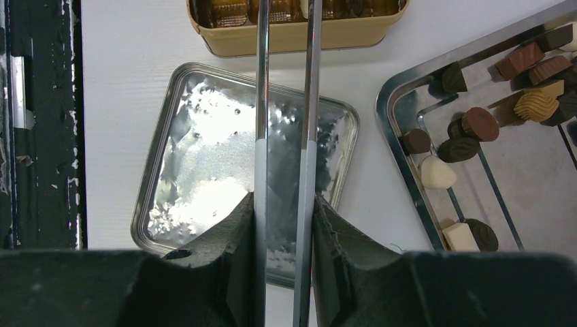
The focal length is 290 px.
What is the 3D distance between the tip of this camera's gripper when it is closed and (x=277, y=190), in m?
0.14

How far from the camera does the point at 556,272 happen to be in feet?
0.11

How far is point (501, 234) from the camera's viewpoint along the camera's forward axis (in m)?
0.29

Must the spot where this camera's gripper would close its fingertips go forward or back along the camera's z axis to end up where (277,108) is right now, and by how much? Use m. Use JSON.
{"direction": "forward", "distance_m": 0.137}

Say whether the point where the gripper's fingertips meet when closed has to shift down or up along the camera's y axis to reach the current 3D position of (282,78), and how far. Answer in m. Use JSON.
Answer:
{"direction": "up", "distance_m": 0.101}

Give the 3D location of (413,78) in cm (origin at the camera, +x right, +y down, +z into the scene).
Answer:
(12.2, -8.3, 28.3)

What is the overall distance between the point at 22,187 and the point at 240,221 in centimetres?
30.1

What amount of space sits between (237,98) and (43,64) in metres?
0.19

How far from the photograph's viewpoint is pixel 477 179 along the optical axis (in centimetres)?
29.3

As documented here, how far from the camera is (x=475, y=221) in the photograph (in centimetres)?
28.7

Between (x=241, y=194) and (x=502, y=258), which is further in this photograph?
(x=241, y=194)

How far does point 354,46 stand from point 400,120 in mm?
86

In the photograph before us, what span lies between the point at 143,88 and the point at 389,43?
9.76 inches

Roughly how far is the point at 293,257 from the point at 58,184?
239 millimetres

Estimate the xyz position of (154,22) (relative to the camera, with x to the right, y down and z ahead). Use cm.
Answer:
(-13.1, -13.9, 28.7)

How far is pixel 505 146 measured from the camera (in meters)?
0.29

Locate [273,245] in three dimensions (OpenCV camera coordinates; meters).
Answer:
(-0.013, 0.078, 0.285)

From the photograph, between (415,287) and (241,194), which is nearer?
(415,287)

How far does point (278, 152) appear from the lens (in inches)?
11.29

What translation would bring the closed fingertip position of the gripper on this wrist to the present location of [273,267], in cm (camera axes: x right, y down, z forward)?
(-1.1, 8.3, 13.6)

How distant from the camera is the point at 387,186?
0.958 ft

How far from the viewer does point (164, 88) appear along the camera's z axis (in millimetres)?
287

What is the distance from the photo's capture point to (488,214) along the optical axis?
0.962ft

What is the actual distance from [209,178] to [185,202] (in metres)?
0.03
